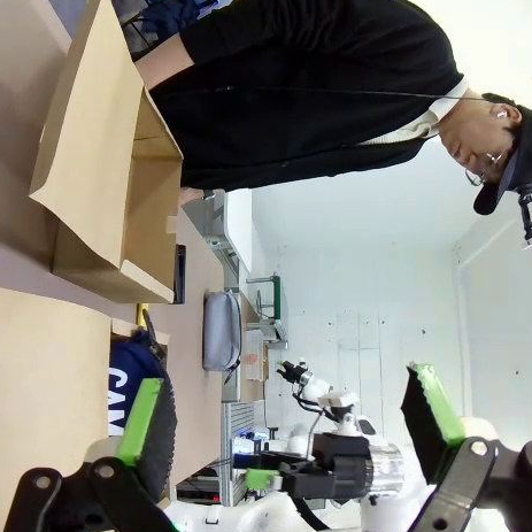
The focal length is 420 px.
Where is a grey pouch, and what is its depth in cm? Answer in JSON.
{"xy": [221, 329], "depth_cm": 109.3}
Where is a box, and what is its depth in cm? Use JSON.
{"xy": [102, 166], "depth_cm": 34.8}
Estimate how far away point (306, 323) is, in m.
4.12
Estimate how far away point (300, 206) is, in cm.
373.5
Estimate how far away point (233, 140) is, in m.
0.73
